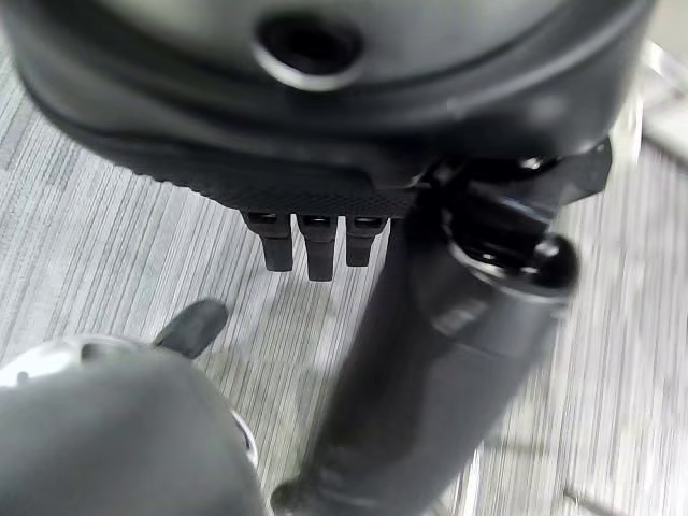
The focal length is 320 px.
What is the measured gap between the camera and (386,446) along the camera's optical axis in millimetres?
104

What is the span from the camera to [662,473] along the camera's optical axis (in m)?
0.716

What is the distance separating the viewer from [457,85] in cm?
4.9

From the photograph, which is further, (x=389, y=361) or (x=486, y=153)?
(x=389, y=361)

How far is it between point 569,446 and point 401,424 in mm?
757

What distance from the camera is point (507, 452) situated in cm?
60.7

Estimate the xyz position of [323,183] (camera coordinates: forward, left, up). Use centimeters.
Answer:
(6.8, 0.8, 1.8)

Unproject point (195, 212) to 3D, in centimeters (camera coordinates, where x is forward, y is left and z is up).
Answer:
(59.9, 30.1, 10.7)

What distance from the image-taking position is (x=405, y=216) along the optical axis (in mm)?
79

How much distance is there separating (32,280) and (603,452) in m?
1.119

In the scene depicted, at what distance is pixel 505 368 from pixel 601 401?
0.842 m

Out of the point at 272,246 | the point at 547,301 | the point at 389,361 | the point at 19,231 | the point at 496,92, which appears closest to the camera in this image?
the point at 496,92

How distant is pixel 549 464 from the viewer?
2.080 ft

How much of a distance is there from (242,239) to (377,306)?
22.77 inches

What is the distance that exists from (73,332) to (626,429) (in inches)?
43.48

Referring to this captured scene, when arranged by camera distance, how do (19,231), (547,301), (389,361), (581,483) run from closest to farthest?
(547,301)
(389,361)
(19,231)
(581,483)

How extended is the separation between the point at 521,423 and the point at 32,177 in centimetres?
96.7

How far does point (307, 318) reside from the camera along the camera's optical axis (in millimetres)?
650

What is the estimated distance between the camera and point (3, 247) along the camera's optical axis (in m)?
0.512

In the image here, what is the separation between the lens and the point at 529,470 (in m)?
0.618

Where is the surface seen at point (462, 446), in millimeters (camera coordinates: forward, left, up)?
(89, -28, -48)

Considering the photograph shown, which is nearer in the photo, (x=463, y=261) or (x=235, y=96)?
(x=235, y=96)

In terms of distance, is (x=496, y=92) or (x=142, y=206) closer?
(x=496, y=92)
